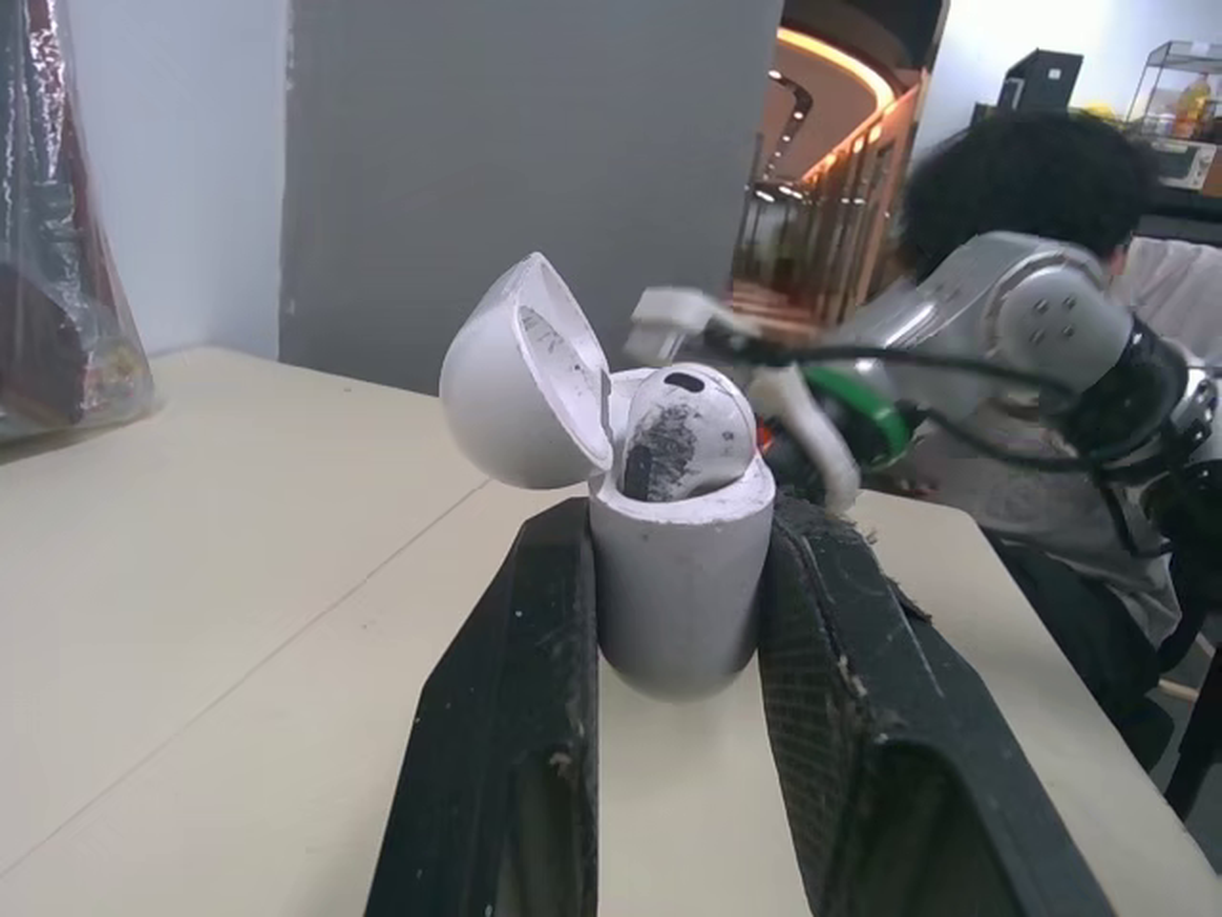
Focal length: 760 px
**Question:** The small white earbud — how wide is it in reality? Answer in inches.
**Answer:** roughly 0.5 in

**Question:** Any idea how far the small white earbud at pixel column 690, row 444 is from the lid at pixel column 524, row 371? Answer in inches.
**Answer:** roughly 0.7 in

